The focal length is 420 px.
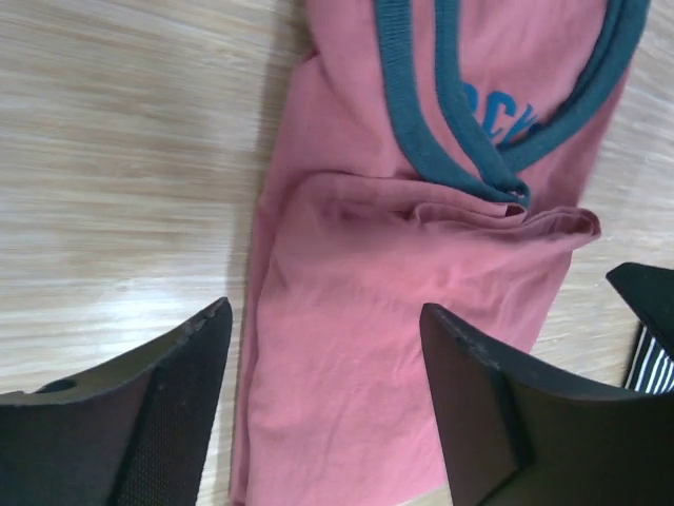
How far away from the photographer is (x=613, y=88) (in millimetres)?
240

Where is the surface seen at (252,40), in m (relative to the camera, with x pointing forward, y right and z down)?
(0.154, -0.032, -0.080)

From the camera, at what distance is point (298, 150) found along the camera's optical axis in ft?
0.54

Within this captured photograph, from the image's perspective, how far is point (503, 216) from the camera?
0.22 m

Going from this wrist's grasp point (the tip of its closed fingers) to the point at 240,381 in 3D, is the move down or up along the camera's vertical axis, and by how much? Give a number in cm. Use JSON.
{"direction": "down", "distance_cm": 4.4}

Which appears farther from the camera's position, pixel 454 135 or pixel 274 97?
pixel 454 135

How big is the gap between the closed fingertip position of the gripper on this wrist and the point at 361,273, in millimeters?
38

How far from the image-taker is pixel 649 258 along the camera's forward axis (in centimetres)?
36.7

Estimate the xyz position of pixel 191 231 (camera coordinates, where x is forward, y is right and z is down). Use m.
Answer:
(0.168, -0.060, -0.010)

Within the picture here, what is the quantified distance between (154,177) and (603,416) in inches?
6.06

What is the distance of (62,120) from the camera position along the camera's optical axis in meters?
0.14

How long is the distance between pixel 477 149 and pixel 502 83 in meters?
0.04

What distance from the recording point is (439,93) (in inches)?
7.25

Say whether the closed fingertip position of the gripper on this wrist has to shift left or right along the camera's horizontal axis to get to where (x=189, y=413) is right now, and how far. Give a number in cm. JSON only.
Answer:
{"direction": "left", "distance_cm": 3.4}

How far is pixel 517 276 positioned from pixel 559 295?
104mm

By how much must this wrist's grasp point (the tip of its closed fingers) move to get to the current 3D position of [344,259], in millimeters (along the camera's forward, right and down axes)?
(28, 6, -16)

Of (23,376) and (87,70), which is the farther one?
(23,376)

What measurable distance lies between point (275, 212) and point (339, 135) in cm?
4.1

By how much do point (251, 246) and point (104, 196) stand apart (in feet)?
0.20

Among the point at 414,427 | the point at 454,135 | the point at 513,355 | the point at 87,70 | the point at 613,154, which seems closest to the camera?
the point at 513,355

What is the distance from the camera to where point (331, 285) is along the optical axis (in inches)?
7.08

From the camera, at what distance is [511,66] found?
0.22 metres

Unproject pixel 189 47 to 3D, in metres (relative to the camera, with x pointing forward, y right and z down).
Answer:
(0.145, -0.053, -0.073)

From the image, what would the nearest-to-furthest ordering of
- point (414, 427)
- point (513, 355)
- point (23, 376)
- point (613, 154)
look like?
point (513, 355)
point (23, 376)
point (414, 427)
point (613, 154)

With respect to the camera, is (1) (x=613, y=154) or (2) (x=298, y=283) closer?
(2) (x=298, y=283)

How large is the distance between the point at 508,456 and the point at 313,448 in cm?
15.7

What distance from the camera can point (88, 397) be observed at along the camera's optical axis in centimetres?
6.1
